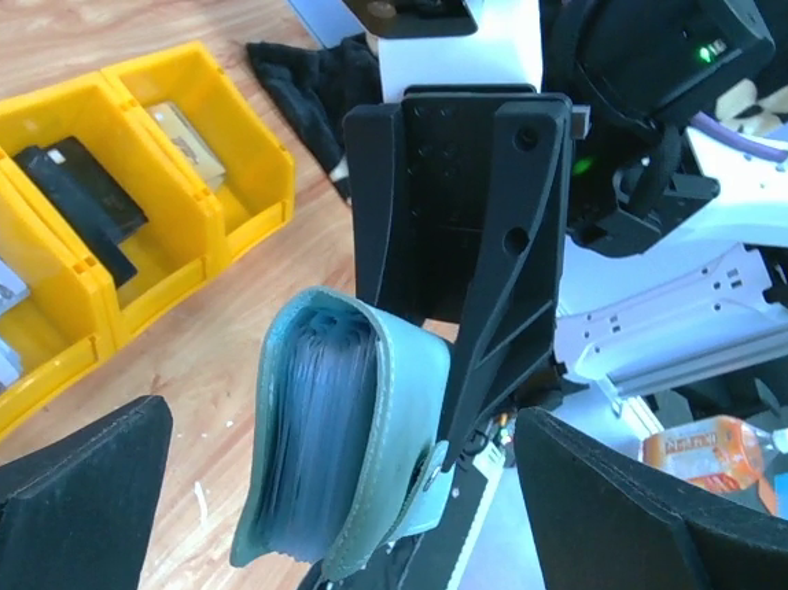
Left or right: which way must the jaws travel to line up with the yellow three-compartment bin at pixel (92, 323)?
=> left
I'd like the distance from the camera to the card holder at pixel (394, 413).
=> about 14.0 centimetres
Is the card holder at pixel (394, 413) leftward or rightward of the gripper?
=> right
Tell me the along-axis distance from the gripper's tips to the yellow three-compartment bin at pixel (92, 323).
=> about 18.3 centimetres
